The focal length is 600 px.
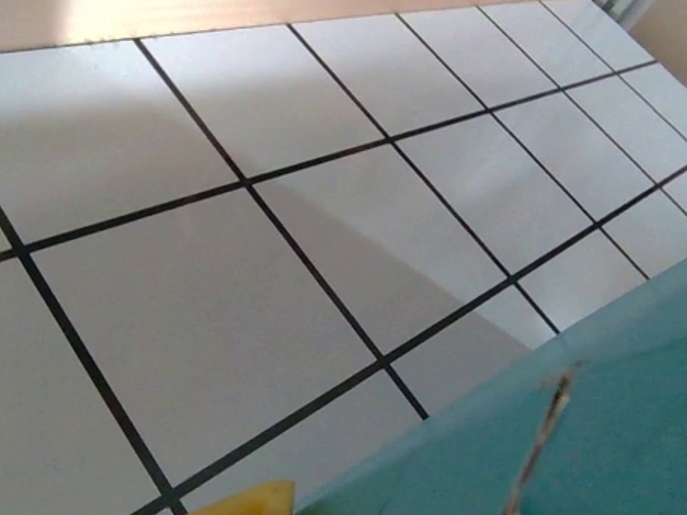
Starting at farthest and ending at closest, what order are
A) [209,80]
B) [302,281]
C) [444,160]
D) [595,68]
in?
[595,68] > [444,160] > [209,80] > [302,281]

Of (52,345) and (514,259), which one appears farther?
(514,259)

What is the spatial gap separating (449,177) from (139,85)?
0.547ft

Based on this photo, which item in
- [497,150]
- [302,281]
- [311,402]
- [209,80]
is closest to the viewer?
[311,402]

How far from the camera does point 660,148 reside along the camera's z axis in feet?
1.56

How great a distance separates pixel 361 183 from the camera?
30.1cm

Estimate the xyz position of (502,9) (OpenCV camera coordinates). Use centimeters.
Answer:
(12.9, -20.1, 50.6)

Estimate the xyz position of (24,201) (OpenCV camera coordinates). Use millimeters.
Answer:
(-117, -21, 215)

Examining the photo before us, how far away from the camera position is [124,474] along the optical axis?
17.3cm

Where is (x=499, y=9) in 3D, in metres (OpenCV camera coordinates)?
(0.126, -0.201, 0.505)

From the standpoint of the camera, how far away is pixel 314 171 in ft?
0.96

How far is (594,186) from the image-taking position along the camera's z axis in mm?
397

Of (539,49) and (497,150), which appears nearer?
(497,150)

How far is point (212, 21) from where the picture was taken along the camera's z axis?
1.048ft

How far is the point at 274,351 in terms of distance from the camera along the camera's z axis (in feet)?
0.73

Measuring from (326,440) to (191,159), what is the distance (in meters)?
0.14

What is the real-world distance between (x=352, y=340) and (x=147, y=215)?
3.78 inches

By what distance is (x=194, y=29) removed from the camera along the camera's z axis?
315 millimetres

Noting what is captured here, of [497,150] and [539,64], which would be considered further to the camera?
[539,64]

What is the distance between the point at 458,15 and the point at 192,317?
350mm

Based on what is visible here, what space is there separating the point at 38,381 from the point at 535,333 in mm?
217

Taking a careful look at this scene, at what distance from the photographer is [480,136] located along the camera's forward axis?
1.233 ft

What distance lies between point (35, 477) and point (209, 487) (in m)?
0.05
